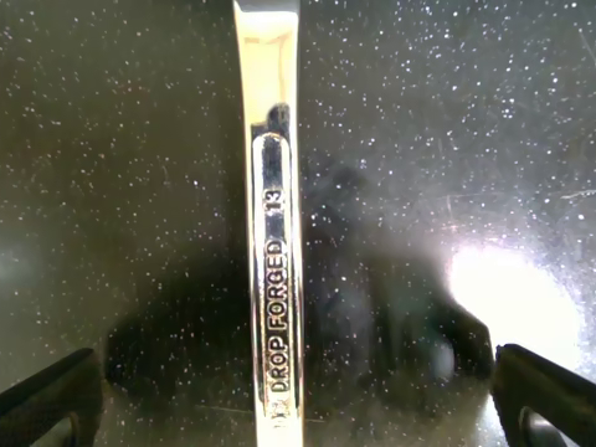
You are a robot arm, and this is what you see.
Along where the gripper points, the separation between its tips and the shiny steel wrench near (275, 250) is 1 cm.
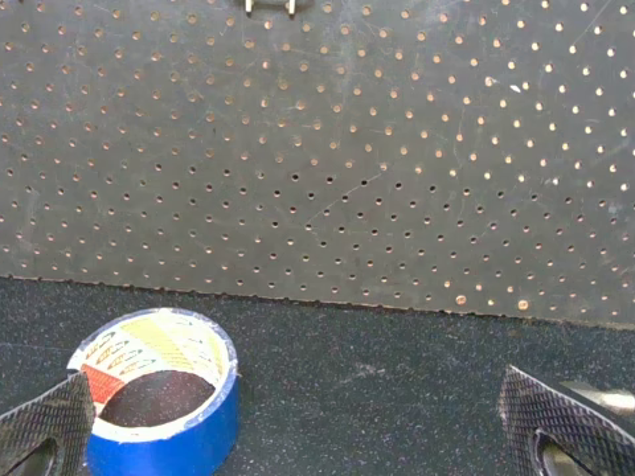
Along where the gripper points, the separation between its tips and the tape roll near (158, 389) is 12 cm.
